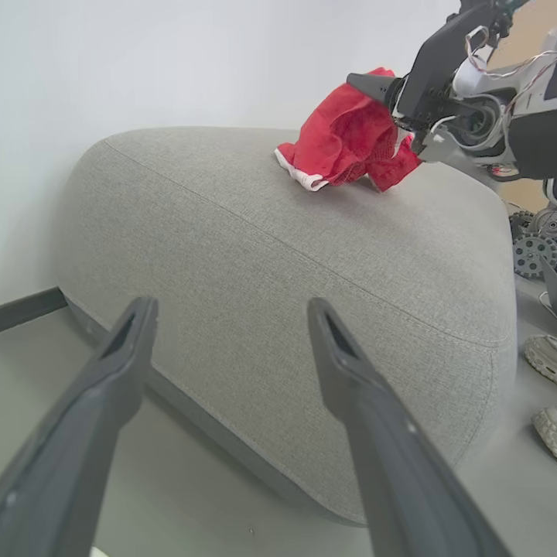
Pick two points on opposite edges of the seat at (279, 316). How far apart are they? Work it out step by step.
Real size ≈ 53.6 cm
Opposite edges: (54, 265), (516, 370)
Apparent size = √((516 - 54)² + (370 - 265)²) = 474 px
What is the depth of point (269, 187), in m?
0.418
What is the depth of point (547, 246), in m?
1.249
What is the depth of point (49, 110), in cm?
45.5
